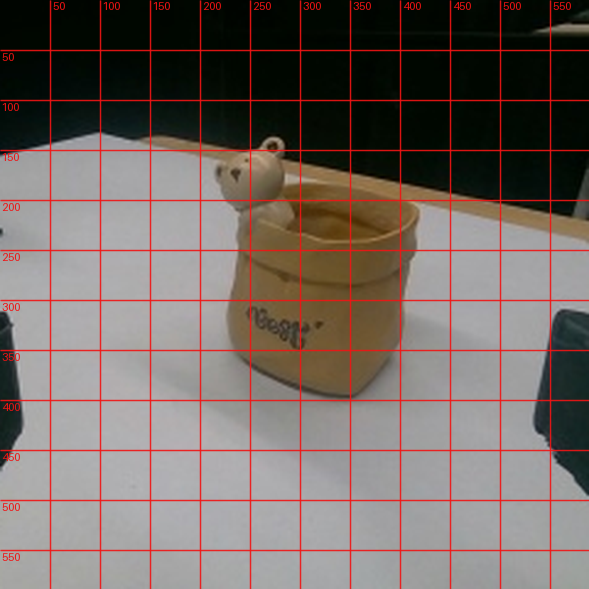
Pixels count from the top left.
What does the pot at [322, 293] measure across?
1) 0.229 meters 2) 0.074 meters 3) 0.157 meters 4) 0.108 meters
2) 0.074 meters
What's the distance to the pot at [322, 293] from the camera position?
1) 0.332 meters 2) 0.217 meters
2) 0.217 meters
